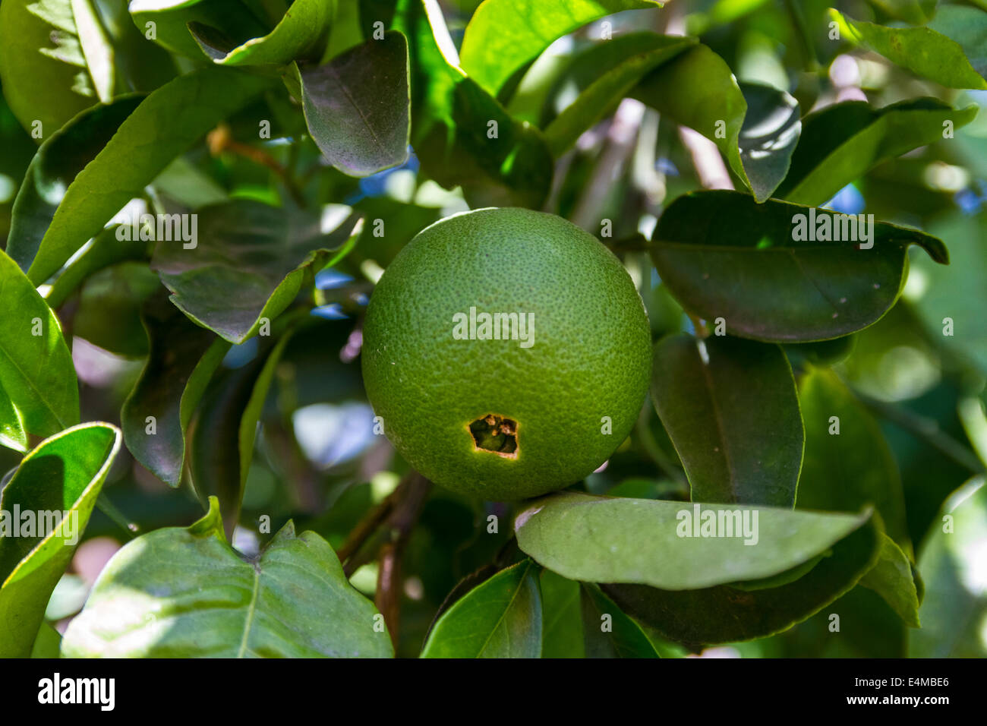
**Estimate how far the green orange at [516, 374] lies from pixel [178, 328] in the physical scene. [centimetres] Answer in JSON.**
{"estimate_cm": 11.3}

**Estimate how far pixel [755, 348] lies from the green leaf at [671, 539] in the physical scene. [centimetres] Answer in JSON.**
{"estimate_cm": 11.1}

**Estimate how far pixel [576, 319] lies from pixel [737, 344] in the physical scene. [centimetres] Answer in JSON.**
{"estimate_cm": 7.8}

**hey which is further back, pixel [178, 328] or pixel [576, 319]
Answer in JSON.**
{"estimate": "pixel [178, 328]"}

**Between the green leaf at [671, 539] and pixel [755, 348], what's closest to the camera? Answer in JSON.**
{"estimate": "green leaf at [671, 539]"}

